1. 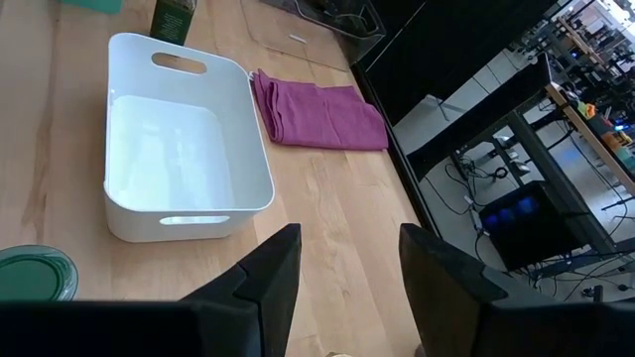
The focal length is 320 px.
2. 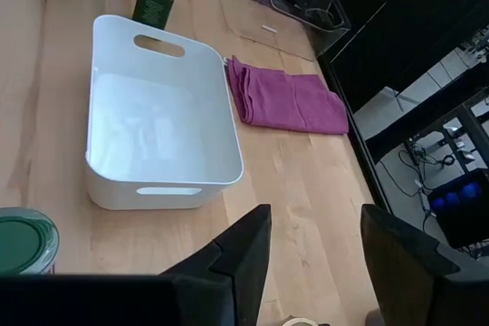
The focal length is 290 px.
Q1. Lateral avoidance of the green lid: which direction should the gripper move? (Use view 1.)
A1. Right

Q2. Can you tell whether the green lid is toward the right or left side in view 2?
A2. Left

